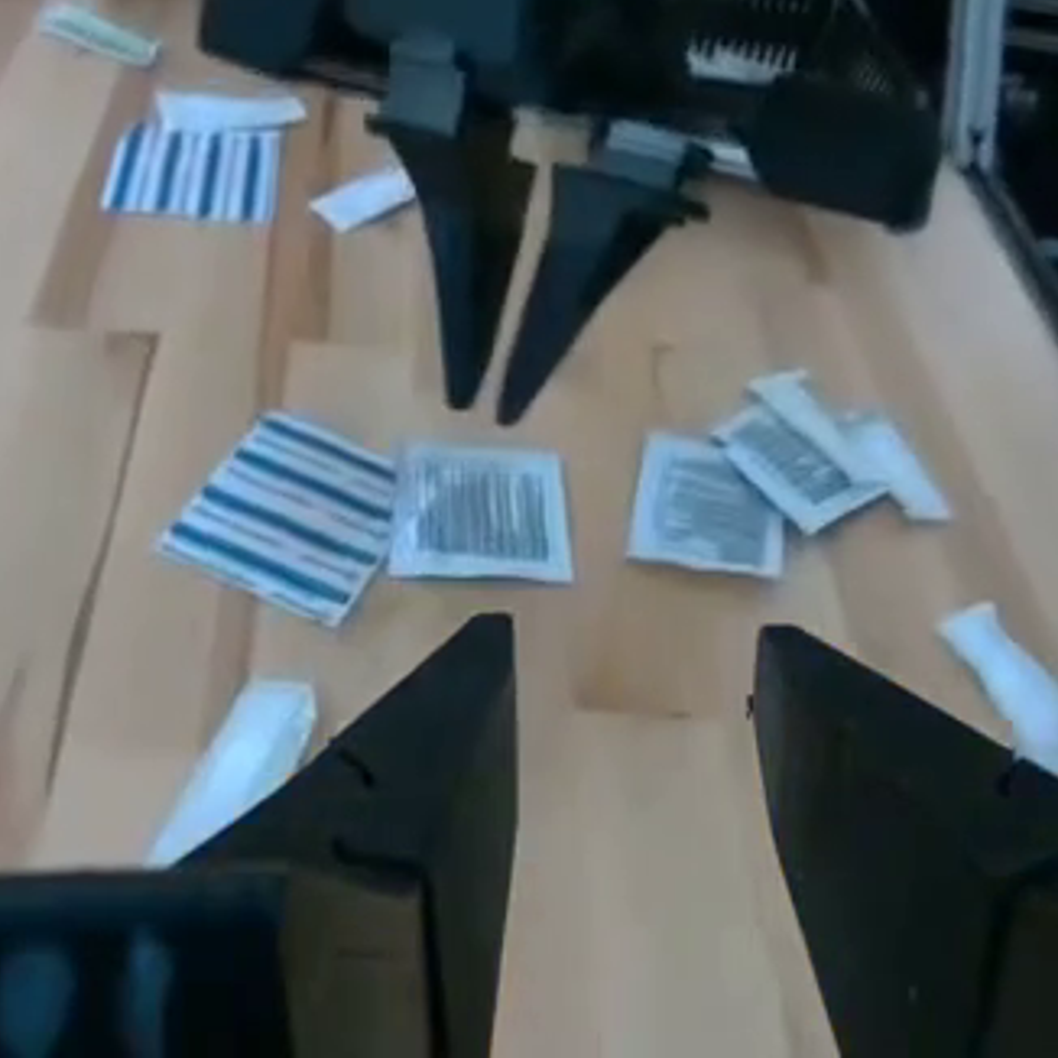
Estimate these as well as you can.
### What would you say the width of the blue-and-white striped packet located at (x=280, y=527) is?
The physical width of the blue-and-white striped packet located at (x=280, y=527) comes out to 0.058 m.

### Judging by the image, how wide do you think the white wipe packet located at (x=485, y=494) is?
The width of the white wipe packet located at (x=485, y=494) is 0.052 m.

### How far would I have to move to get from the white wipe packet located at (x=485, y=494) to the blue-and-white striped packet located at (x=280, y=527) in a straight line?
The distance from the white wipe packet located at (x=485, y=494) to the blue-and-white striped packet located at (x=280, y=527) is 0.063 m.

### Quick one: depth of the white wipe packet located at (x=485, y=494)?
The depth of the white wipe packet located at (x=485, y=494) is 0.330 m.

